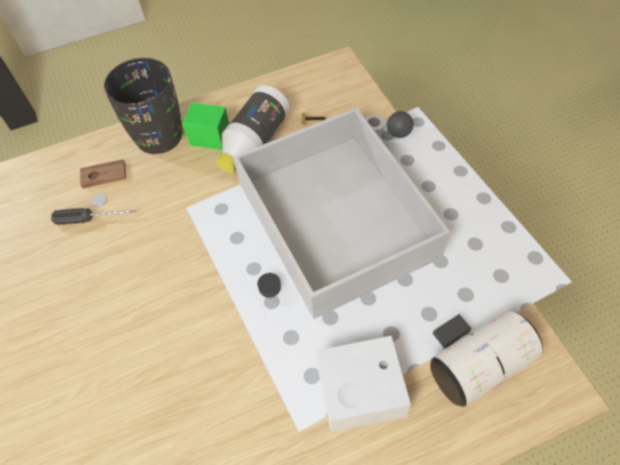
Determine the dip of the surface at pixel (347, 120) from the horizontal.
90 deg

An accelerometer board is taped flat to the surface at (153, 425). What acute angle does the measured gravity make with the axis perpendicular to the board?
0 deg

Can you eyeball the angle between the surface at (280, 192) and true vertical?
90 deg

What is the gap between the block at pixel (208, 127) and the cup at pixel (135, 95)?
1.0 centimeters

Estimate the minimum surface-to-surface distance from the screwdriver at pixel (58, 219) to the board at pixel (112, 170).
4.8 centimeters

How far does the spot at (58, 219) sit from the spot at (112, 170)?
11.4 centimeters

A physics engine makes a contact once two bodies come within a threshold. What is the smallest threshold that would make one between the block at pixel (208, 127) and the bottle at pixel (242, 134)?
0.6 centimeters

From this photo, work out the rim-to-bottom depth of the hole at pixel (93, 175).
0.8 centimeters

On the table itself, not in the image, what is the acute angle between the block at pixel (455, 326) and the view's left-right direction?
32 deg

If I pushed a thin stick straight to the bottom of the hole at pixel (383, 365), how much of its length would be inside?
1.5 centimeters

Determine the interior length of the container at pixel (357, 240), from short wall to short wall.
24.3 centimeters

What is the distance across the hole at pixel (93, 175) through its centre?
1.8 centimeters

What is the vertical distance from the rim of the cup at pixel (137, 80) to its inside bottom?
11.5 centimeters

